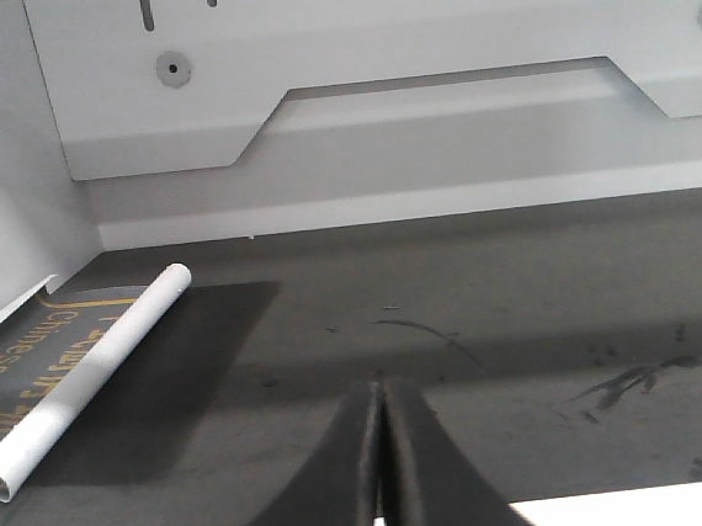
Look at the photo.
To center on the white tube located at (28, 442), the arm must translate left.
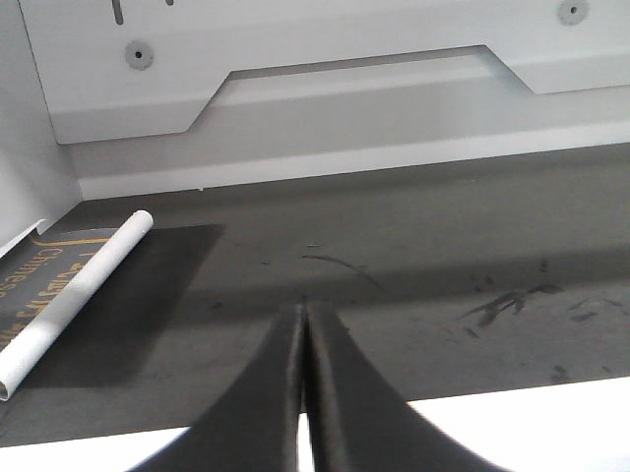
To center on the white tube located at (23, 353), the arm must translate left.
